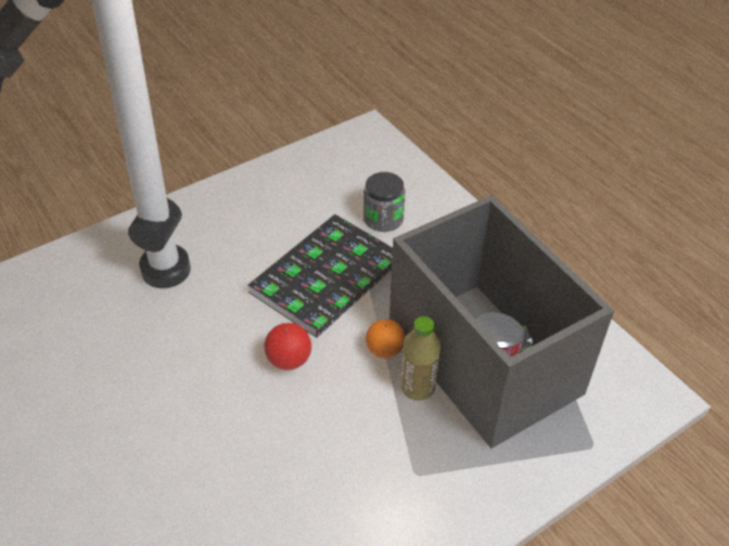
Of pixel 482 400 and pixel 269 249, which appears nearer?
pixel 482 400

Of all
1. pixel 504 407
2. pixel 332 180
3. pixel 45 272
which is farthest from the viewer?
pixel 332 180

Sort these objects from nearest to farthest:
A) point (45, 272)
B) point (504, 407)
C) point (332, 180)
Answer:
point (504, 407), point (45, 272), point (332, 180)

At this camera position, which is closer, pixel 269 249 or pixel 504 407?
pixel 504 407

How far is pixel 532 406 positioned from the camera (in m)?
1.36

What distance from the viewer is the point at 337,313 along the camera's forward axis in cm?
154.6

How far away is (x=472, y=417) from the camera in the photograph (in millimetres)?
1392

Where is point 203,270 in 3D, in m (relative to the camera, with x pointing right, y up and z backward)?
(-0.304, 0.005, -1.636)

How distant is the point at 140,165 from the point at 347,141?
0.61 metres

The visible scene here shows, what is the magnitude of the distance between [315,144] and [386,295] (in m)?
0.46

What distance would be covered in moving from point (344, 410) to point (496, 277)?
36.1cm

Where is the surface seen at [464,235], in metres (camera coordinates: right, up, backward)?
(0.171, 0.064, -1.474)

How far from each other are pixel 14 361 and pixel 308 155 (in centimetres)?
73.3

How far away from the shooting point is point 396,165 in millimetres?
1848

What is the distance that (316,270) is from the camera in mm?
1607

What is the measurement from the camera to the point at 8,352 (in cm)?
150.0

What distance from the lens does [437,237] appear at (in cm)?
143.4

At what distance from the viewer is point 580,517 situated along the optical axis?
6.487 feet

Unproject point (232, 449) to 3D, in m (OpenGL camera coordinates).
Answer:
(-0.209, -0.280, -1.375)

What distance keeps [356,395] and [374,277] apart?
25.0 centimetres

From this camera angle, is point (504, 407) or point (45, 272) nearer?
point (504, 407)

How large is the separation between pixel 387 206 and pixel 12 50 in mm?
700

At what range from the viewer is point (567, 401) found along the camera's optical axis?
4.677ft
